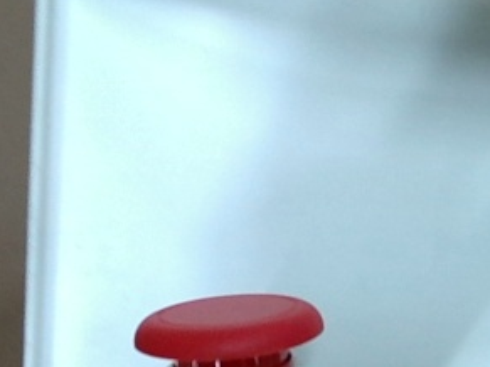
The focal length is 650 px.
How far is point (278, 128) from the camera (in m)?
0.22
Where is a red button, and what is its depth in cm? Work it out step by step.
Pixel: (228, 332)
Edge pixels: (135, 340), (308, 340)
Size in the image = 308 − 135 = 173 px
Real size ≈ 3.7 cm
Distance = focal length × real size ÷ size in the image = 650 × 3.7 ÷ 173 = 13.9 cm
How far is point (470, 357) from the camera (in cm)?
24.6
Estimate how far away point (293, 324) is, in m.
0.14
